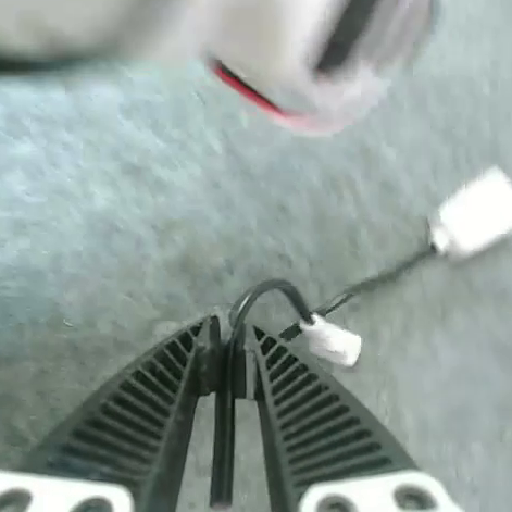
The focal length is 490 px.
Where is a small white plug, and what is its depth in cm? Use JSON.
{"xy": [332, 339], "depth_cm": 24.5}
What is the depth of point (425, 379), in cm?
26.0
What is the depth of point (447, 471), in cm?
24.8
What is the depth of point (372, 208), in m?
0.284
